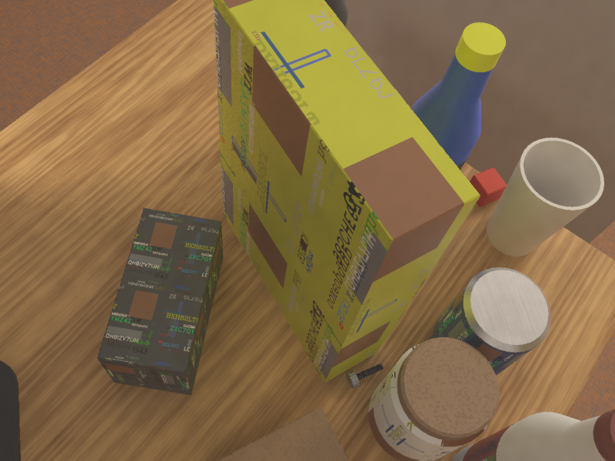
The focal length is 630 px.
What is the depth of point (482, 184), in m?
0.624
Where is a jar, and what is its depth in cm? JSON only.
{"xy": [433, 400], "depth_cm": 42.8}
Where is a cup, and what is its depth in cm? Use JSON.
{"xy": [555, 182], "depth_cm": 58.4}
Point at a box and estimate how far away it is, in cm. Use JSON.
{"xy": [327, 177], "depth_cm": 33.8}
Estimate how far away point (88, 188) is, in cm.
60.7
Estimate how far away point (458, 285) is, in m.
0.597
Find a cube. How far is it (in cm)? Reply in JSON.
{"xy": [488, 186], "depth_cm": 62.3}
